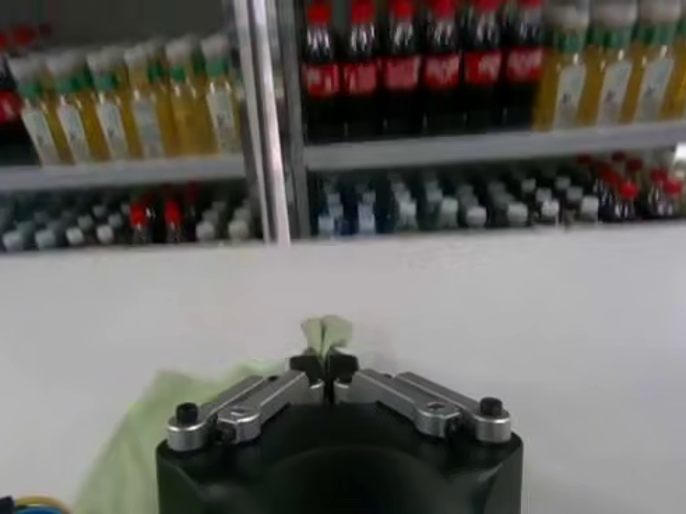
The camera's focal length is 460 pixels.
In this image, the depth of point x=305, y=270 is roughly 349 millimeters.
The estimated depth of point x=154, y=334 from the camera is 287 millimeters.
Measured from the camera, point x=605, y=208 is 942 millimeters away.
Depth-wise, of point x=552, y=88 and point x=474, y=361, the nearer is point x=474, y=361.
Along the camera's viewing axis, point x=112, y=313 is 308 millimeters out.
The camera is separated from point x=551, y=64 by 837 millimeters.
